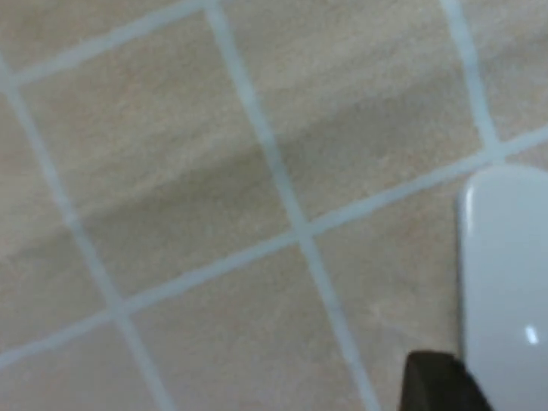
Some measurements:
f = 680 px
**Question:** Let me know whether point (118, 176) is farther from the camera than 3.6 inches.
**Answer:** yes

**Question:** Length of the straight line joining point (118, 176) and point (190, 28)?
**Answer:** 1.2 inches

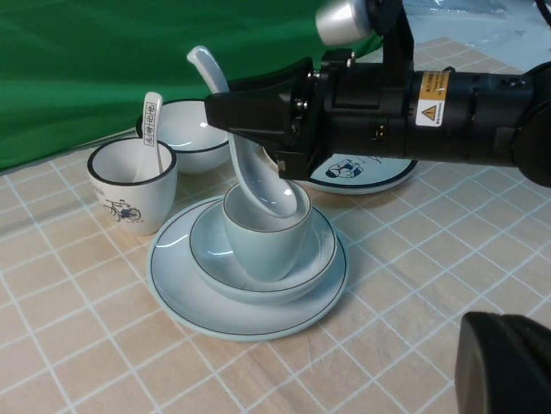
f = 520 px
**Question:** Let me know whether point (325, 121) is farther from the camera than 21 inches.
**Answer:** no

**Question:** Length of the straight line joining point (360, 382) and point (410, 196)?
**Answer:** 9.9 inches

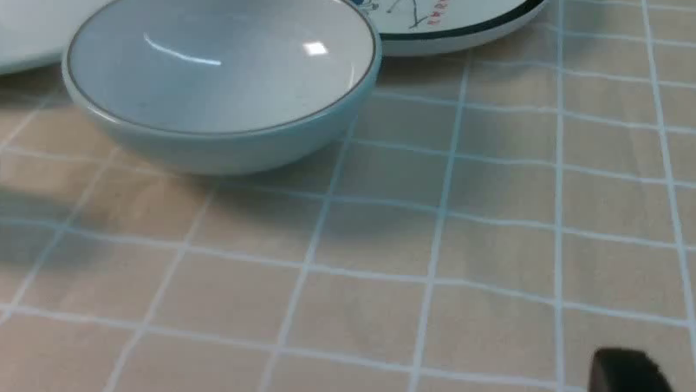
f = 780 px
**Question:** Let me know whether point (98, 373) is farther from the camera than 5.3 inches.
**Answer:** yes

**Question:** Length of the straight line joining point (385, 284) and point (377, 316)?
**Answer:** 0.6 inches

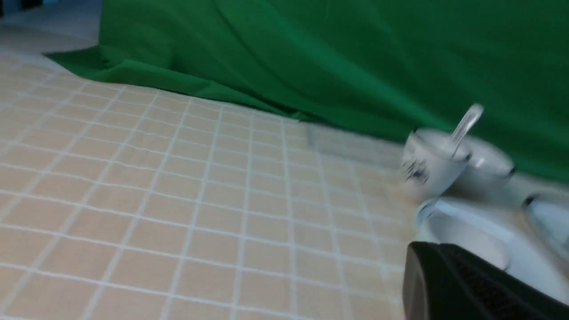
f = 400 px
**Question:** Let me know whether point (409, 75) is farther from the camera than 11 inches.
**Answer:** yes

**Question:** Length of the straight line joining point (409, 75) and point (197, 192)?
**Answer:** 16.5 inches

